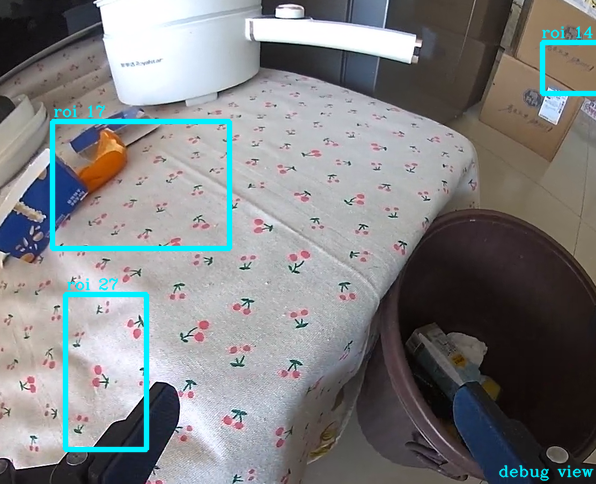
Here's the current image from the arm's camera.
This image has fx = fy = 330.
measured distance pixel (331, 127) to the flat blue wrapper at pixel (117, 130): 23.0 centimetres
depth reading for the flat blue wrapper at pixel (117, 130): 30.3 centimetres
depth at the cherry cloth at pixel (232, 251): 21.6 centimetres
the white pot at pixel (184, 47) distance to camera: 32.3 centimetres
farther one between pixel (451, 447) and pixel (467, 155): Pixel (467, 155)
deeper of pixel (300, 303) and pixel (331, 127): Pixel (331, 127)
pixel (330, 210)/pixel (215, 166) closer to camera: Pixel (330, 210)
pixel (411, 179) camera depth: 27.5 centimetres
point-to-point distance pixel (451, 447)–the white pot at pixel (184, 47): 45.5 centimetres
